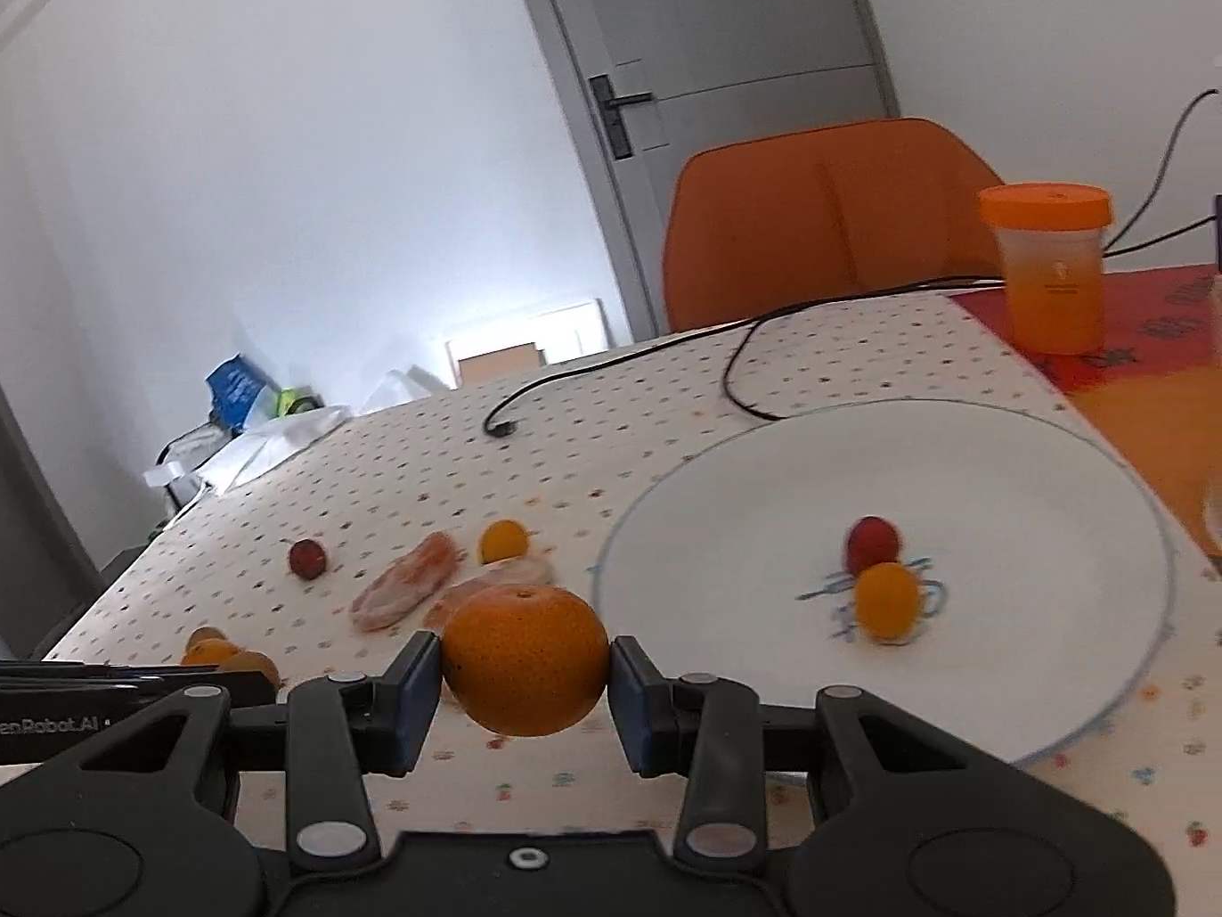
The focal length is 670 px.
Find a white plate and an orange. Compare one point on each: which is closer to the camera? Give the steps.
White plate: at (1046, 545), depth ~ 19.0 cm
Orange: at (521, 654), depth ~ 12.1 cm
Depths: 12.1 < 19.0
Closer: orange
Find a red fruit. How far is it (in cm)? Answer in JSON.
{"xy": [873, 541], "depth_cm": 21.8}
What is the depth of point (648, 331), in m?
1.785
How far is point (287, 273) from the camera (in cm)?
188.5
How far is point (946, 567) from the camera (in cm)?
21.5
